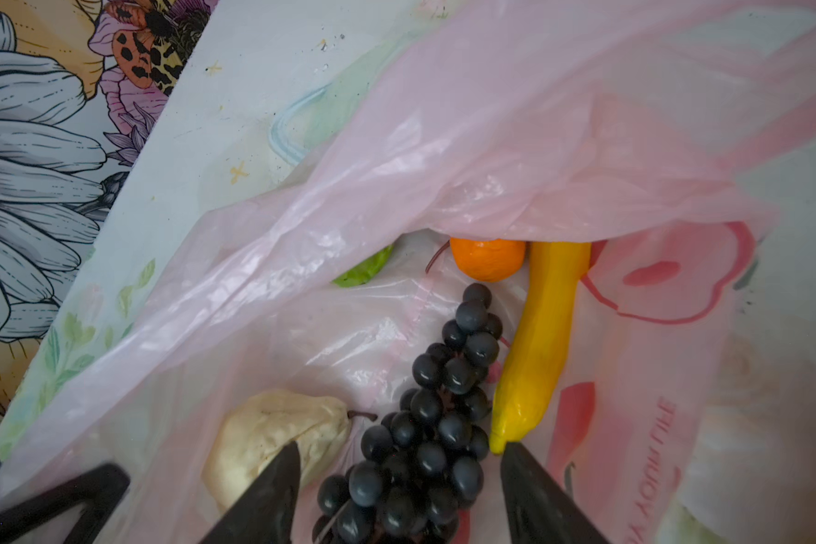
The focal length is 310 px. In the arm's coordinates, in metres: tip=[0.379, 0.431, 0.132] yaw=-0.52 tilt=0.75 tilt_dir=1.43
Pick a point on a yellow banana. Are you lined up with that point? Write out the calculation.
Yellow banana: pixel (538, 344)
Spot straight below the gripper: (447, 413)
Gap right in the picture ≈ 0.050 m
Gap up in the picture ≈ 0.035 m
Picture right, in the arm's axes = (cos(yaw), sin(yaw)) = (cos(-0.52), sin(-0.52)) = (0.868, -0.497)
Picture up, in the arm's axes = (-sin(yaw), cos(yaw)) = (0.497, 0.868)
Move = gap right × picture right + gap up × picture up = 0.050 × (0.868, -0.497) + 0.035 × (0.497, 0.868) = (0.061, 0.006) m
Target = tip + move = (0.379, 0.431) + (0.061, 0.006) = (0.440, 0.437) m
Length of the move = √(0.061² + 0.006²) = 0.061 m
Lined up (within 0.02 m)? 0.061 ≥ 0.02, so no
